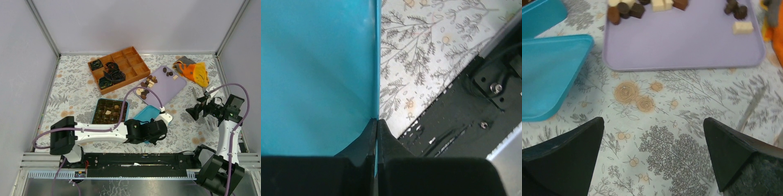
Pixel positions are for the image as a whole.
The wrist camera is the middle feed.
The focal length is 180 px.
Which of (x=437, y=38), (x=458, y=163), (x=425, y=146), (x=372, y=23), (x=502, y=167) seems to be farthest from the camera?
(x=502, y=167)

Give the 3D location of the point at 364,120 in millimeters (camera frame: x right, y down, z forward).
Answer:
(-23, 19, 152)

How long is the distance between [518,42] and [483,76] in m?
0.06

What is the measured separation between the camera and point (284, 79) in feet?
0.51

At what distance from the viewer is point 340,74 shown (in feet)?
0.48

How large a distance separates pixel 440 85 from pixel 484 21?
100 mm

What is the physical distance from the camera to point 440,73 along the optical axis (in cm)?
24.9

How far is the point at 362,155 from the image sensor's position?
0.07 meters

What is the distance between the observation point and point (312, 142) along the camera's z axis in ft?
0.55

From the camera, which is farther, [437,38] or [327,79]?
[437,38]

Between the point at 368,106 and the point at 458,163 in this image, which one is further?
the point at 368,106

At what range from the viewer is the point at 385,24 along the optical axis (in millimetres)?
228

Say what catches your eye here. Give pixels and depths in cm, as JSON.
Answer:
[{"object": "teal lid", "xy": [293, 67], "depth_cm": 15.0}]

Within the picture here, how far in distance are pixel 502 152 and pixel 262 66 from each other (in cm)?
32.4

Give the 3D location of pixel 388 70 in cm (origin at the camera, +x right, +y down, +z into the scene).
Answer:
(-0.4, -3.5, 23.8)

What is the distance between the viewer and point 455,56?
248 mm

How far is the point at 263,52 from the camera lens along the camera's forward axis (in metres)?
0.15

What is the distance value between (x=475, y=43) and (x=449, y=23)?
4.5cm
